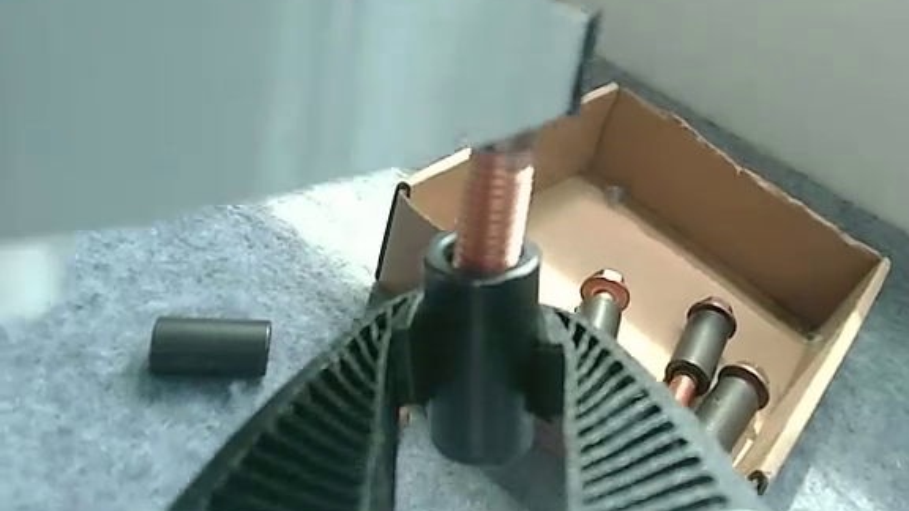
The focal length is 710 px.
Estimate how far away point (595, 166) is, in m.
0.383
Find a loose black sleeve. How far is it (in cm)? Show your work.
Location: (209, 346)
Opposite edges: (208, 376), (211, 317)
Size in pixels = √((211 - 208)² + (376 - 317)²) = 59 px
Real size ≈ 1.8 cm
Depth = focal length · real size / size in pixels = 710 · 1.8 / 59 = 21.7 cm
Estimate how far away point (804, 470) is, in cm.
27.2
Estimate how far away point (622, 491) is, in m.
0.081
